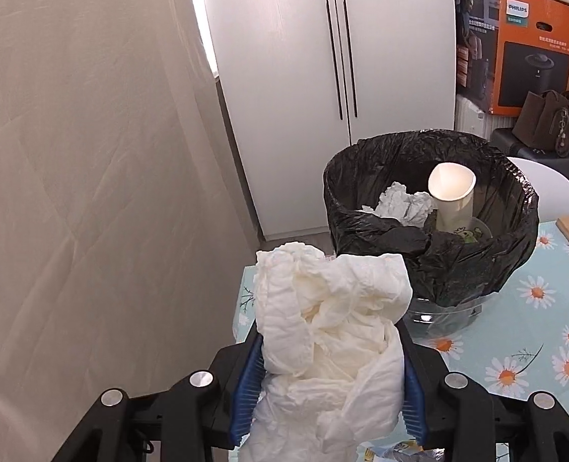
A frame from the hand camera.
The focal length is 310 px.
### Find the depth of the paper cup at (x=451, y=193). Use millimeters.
349 millimeters

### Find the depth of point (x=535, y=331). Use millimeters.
298 millimeters

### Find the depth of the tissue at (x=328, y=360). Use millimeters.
93 millimeters

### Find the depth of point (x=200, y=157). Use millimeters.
908 millimeters

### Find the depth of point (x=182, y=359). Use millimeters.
622 millimeters

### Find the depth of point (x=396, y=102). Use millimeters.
1177 millimeters

